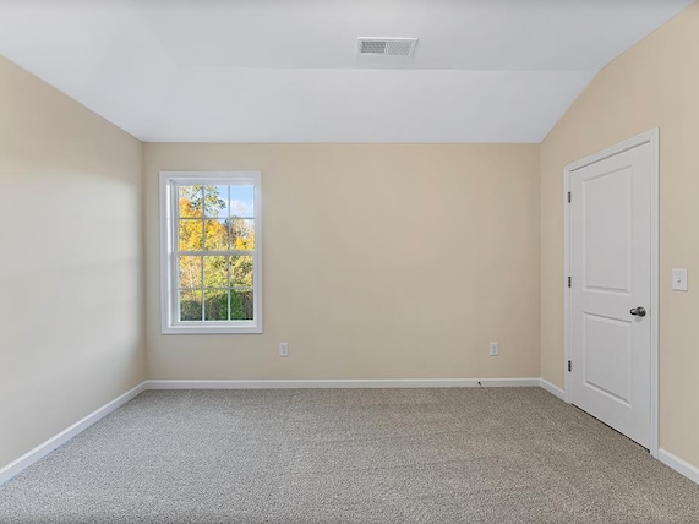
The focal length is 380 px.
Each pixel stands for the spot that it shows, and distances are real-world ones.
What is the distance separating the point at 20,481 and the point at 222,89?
2.94m

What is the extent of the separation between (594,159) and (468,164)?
109cm

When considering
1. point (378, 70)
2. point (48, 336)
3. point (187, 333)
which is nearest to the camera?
point (48, 336)

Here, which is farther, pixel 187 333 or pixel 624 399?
pixel 187 333

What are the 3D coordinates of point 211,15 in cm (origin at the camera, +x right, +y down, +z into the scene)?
(-85, -151, 232)

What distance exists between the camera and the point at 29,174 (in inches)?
92.5

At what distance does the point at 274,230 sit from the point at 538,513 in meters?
2.93

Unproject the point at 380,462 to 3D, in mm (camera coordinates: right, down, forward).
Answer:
(188, 1241, 2375)

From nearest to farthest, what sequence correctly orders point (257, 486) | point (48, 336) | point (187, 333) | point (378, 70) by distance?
point (257, 486) → point (48, 336) → point (378, 70) → point (187, 333)

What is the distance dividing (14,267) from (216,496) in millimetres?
1780

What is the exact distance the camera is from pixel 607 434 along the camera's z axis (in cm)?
277

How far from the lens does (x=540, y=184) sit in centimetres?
386

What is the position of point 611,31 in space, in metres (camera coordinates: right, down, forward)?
(1.70, -1.50, 2.53)

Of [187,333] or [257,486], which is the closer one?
[257,486]

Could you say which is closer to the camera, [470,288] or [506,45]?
[506,45]

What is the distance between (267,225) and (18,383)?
2.19 meters

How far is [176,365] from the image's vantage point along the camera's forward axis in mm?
3745

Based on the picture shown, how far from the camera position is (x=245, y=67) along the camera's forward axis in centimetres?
291

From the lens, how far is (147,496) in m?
2.01

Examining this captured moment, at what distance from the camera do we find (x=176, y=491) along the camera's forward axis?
206 cm

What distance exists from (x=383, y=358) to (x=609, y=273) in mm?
2036

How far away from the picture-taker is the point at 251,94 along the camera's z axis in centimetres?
314

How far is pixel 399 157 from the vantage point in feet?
12.5
